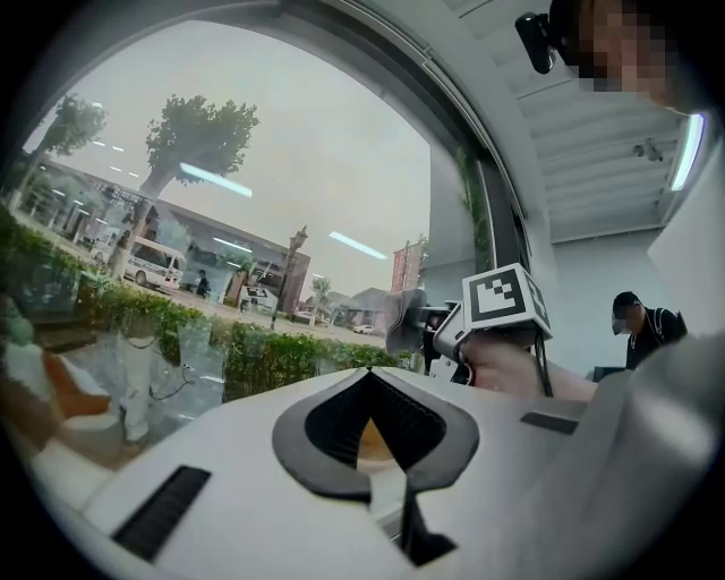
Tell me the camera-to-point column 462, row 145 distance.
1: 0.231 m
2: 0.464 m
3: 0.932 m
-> 3: 0.932 m
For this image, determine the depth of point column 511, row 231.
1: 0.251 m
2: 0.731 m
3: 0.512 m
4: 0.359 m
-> 2: 0.731 m
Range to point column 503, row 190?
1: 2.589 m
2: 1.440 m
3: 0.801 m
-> 3: 0.801 m
